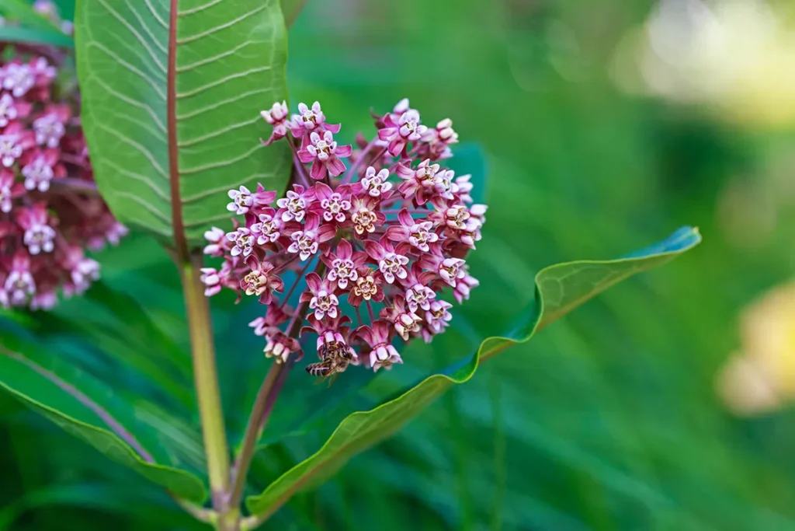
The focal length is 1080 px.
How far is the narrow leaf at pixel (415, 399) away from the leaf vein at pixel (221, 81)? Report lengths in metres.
0.103 m
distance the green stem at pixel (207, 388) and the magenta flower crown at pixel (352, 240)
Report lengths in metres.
0.068 m
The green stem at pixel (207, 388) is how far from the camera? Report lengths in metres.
0.322 m
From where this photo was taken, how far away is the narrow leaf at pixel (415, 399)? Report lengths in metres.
0.292 m
